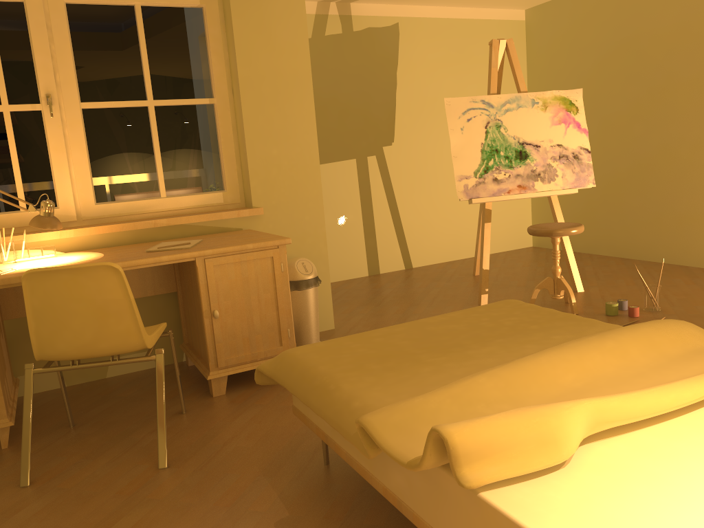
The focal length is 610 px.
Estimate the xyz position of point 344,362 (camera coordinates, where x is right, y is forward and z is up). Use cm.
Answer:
(-3, 200, -32)

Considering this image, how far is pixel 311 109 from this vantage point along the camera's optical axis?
3.73 meters

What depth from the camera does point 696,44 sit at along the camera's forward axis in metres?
4.61

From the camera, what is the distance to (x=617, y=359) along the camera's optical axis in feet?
5.78

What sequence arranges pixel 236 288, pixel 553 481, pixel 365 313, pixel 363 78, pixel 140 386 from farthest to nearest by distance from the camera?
pixel 363 78
pixel 365 313
pixel 140 386
pixel 236 288
pixel 553 481

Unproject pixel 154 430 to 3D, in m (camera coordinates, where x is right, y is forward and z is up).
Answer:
(-0.85, 2.63, -0.72)

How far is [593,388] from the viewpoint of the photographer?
1.63m

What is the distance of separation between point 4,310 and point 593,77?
4.99m

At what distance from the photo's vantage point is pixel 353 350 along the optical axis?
212 cm

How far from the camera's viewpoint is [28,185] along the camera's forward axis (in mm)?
3232

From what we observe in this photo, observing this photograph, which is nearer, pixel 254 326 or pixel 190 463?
pixel 190 463

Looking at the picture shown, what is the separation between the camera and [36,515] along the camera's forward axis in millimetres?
2030

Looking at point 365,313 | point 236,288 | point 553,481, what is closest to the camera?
point 553,481

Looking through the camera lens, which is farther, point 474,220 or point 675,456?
point 474,220

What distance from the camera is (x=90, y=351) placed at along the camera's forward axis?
232cm

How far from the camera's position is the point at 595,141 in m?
5.58

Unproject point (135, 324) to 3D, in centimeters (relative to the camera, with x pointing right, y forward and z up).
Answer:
(-83, 233, -23)

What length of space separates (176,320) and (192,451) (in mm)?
1243

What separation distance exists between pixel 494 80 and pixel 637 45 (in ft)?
5.34

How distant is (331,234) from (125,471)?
3.38 meters

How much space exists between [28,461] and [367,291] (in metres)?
3.08

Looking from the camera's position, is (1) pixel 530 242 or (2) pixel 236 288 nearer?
(2) pixel 236 288

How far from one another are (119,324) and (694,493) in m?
1.93
